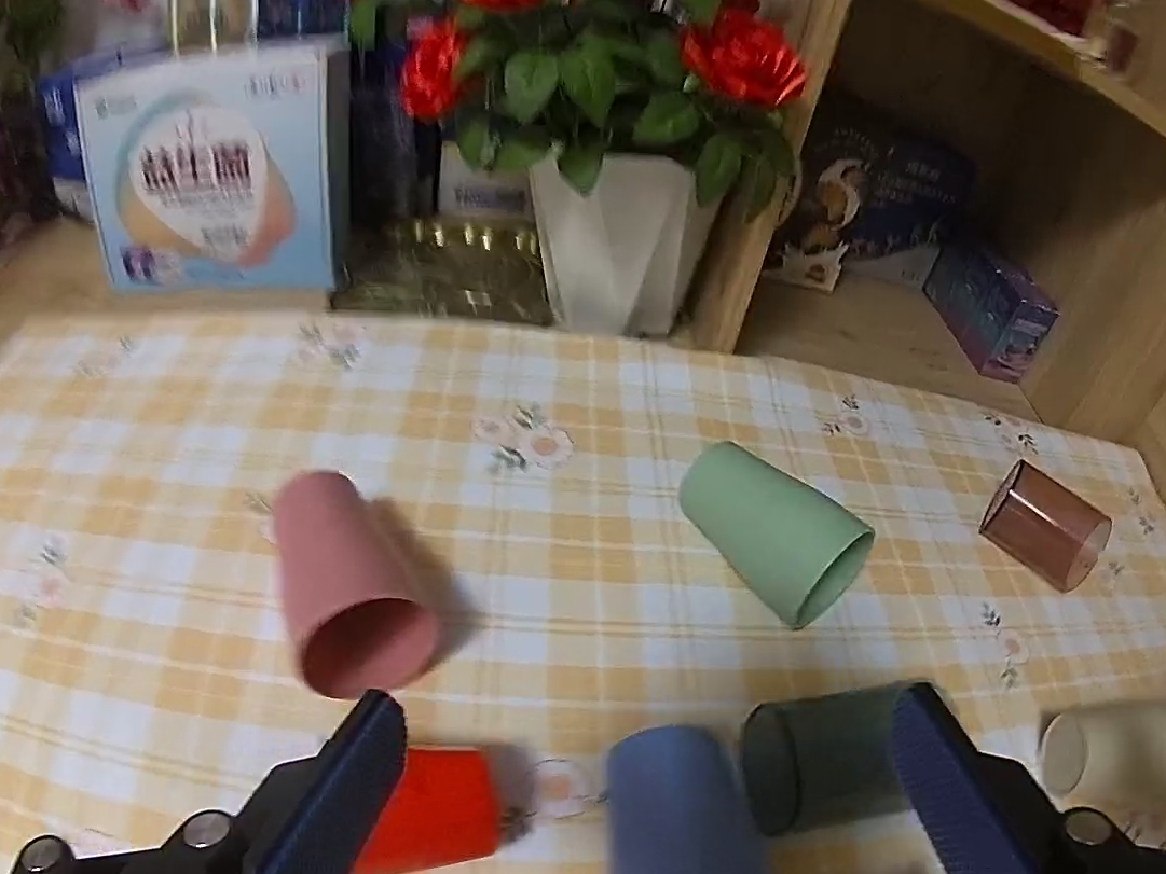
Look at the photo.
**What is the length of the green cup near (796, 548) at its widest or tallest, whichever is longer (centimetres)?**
12.2 cm

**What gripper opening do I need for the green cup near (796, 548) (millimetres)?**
63 mm

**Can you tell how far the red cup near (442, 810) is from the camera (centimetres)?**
22.6 cm

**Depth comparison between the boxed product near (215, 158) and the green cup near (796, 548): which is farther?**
the boxed product

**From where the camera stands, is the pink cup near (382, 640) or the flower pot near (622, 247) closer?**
the pink cup

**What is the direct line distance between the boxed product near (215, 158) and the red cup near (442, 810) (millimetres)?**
559 mm

